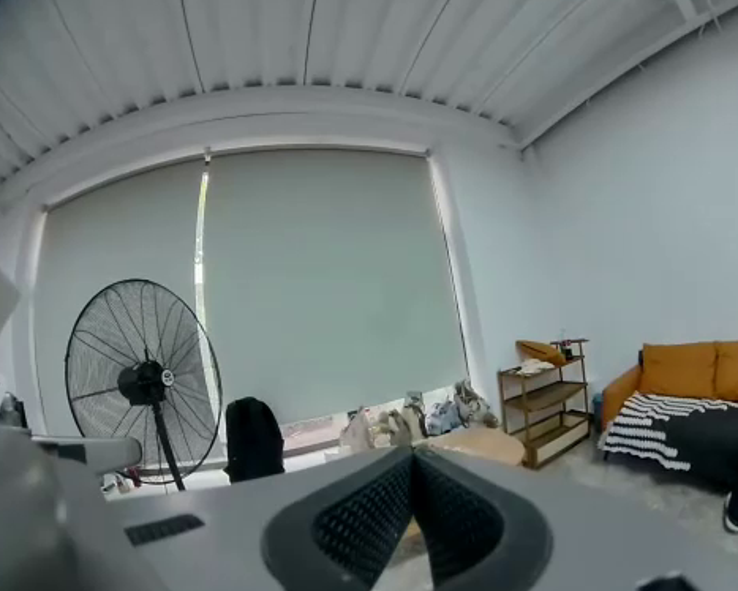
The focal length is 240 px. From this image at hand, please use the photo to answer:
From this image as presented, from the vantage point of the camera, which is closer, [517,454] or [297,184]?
[517,454]

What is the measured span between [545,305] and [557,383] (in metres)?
0.65

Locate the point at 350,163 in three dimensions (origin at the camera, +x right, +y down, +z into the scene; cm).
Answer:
(-16.6, -99.4, 175.3)

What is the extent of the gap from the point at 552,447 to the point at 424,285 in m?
1.46

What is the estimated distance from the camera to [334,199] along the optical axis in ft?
5.48

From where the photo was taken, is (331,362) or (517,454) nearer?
(517,454)

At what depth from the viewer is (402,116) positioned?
1.66 m

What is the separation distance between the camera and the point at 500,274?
62.89 inches

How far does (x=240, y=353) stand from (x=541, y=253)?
2.38m

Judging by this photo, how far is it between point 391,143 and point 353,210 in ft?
2.30

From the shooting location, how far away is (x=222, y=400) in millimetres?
1271

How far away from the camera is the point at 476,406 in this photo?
4.202 feet

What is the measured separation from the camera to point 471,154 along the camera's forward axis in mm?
1811

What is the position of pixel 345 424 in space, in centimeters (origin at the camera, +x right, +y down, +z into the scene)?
(-18.2, 84.4, 145.7)

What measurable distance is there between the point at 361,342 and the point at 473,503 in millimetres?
1484

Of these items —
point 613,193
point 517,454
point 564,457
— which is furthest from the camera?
point 613,193

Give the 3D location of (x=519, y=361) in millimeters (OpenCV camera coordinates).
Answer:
(1089, 463, 1477)

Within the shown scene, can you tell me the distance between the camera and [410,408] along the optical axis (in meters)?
1.27

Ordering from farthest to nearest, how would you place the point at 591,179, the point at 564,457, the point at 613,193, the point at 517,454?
1. the point at 591,179
2. the point at 613,193
3. the point at 564,457
4. the point at 517,454

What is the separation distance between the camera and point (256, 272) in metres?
1.48

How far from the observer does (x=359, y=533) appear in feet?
0.19

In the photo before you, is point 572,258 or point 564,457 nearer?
point 564,457

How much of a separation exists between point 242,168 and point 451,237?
1593mm
